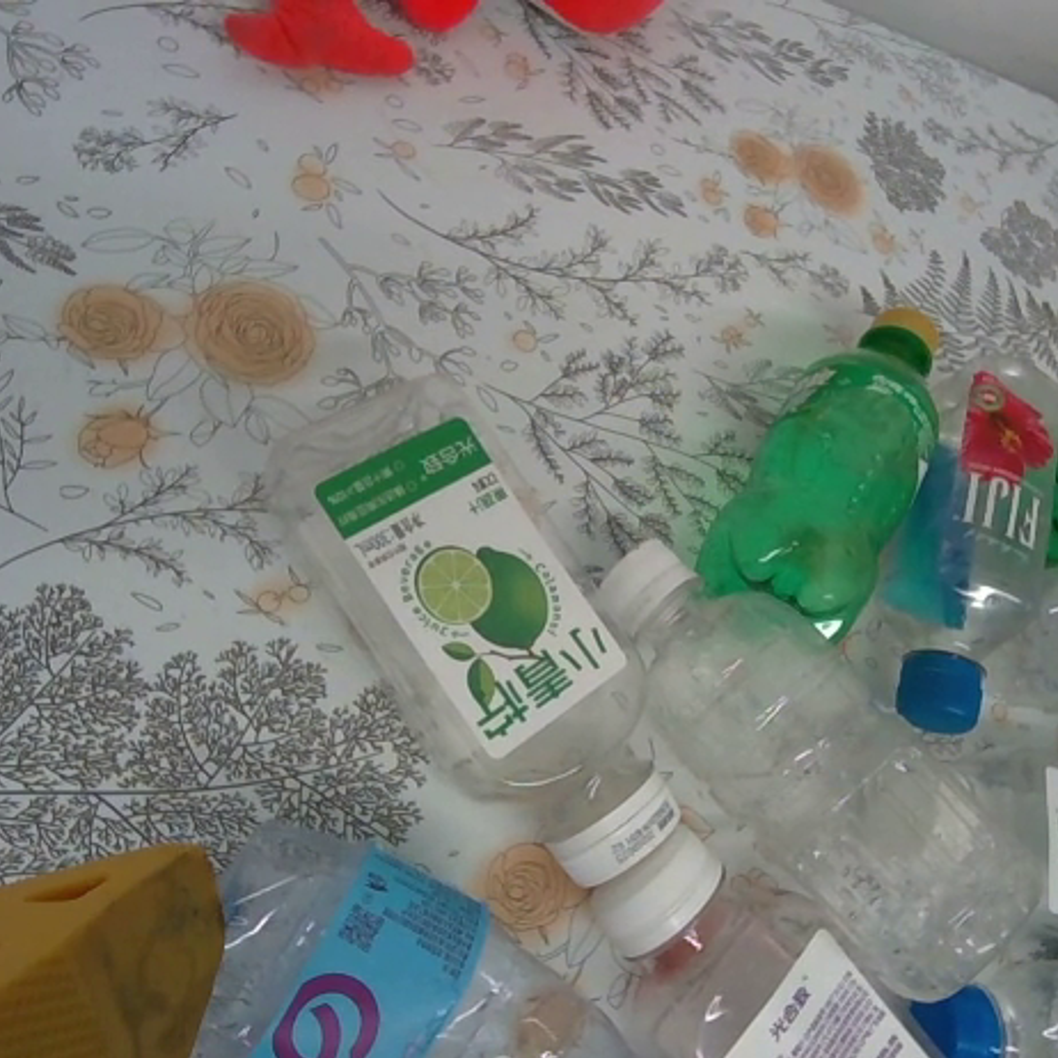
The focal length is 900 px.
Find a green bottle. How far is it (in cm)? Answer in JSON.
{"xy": [816, 514], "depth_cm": 30.9}
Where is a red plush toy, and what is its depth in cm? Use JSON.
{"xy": [303, 33], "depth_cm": 32.6}
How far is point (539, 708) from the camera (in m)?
0.258
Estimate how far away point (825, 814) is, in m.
0.266
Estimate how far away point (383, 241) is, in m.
0.333
